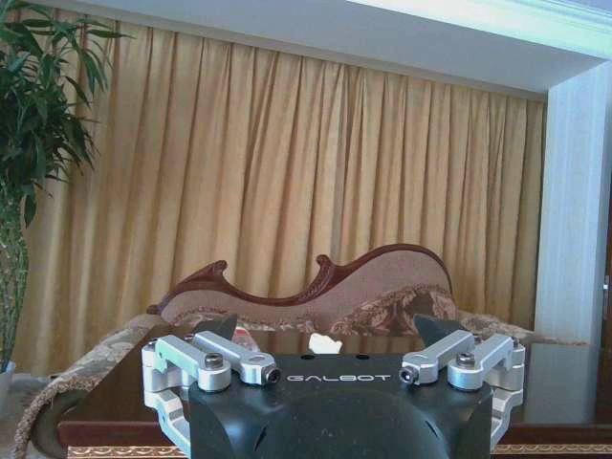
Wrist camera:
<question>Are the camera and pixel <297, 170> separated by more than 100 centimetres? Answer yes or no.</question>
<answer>yes</answer>
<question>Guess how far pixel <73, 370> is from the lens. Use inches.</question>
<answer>41.2 inches</answer>
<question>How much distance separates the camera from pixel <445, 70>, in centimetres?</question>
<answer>256.6 centimetres</answer>
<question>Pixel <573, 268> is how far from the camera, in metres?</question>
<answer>2.296 metres</answer>
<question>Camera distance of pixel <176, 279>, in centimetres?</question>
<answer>248.6 centimetres</answer>
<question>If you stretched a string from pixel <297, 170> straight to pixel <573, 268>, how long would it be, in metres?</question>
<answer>1.857 metres</answer>
